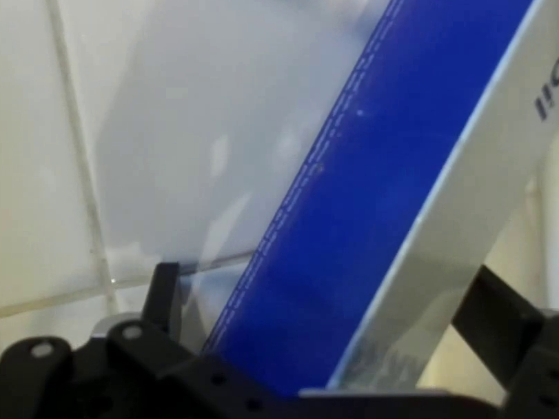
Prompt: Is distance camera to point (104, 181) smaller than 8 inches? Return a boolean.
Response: true

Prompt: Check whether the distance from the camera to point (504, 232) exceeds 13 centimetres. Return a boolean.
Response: true

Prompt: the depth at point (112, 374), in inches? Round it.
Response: approximately 4 inches

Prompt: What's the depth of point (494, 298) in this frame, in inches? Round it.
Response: approximately 6 inches

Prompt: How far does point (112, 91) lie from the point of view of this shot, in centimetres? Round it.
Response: approximately 14 centimetres

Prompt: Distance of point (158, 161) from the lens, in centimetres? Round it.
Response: approximately 15 centimetres

